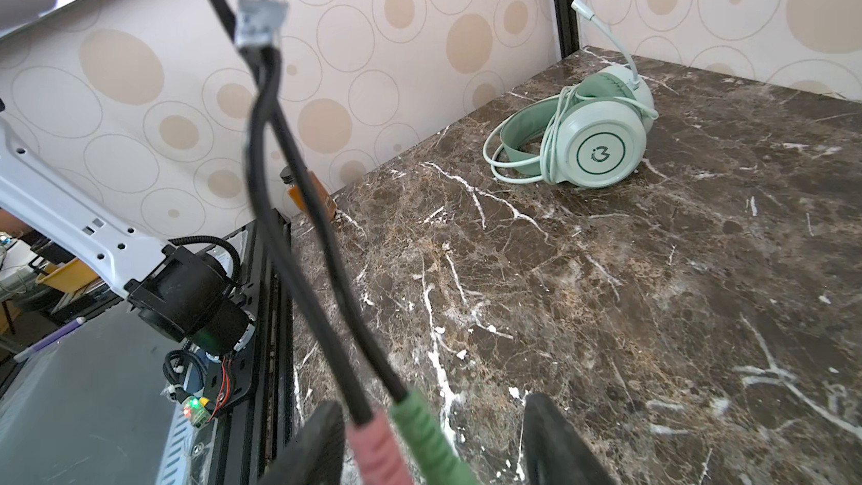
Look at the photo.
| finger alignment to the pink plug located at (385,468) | Left 1 cm and down 0 cm |
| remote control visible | No |
